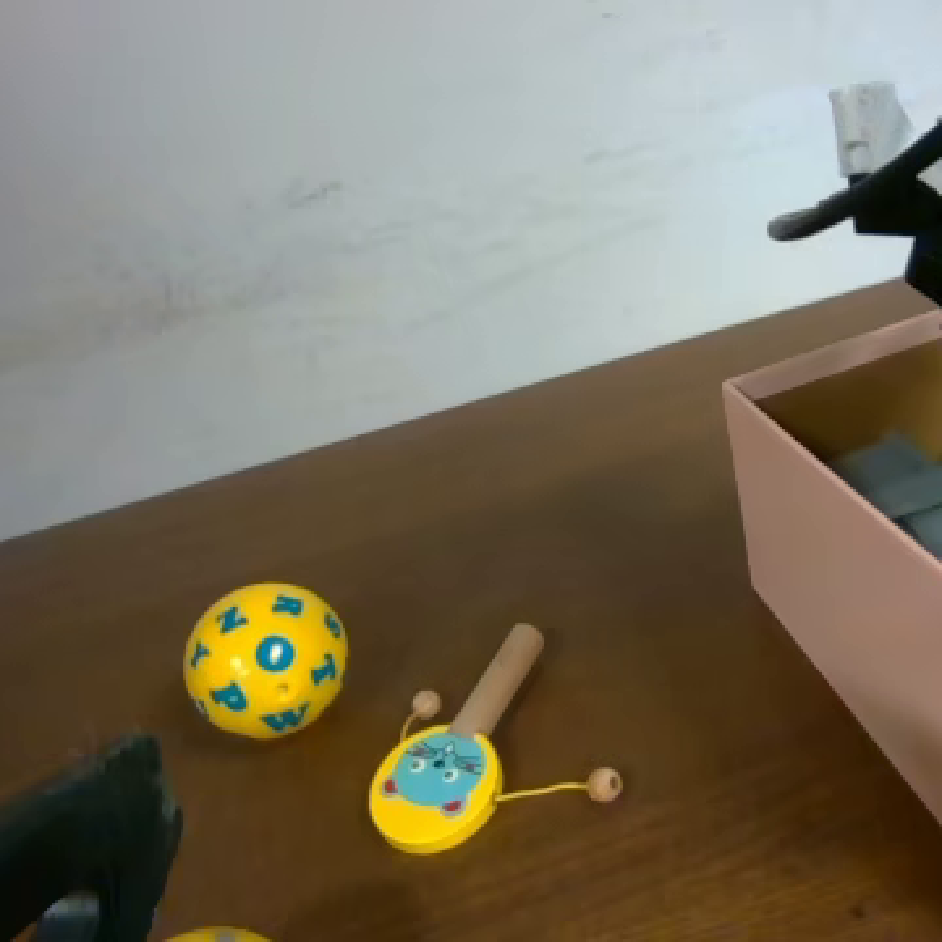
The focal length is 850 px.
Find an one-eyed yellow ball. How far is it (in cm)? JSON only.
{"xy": [270, 639], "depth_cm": 33.1}
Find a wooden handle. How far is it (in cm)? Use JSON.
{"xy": [519, 652], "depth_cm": 35.6}
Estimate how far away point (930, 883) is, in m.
0.25
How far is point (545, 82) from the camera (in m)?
0.54
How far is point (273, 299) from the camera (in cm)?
56.6
